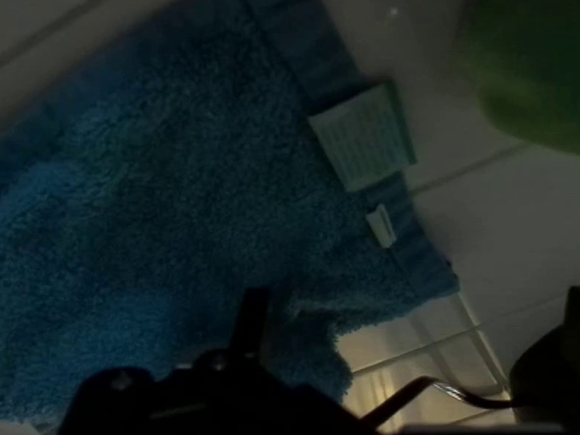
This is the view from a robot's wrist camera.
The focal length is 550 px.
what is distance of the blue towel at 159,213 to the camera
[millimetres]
Estimated at 180 mm.

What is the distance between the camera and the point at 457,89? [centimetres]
17.1 cm or so.

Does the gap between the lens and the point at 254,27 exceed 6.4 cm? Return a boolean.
true

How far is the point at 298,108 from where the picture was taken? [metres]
Roughly 0.164 m.

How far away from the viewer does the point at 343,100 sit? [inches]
Close to 6.5 in.

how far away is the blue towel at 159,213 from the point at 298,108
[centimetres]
Straight line: 5.7 cm.

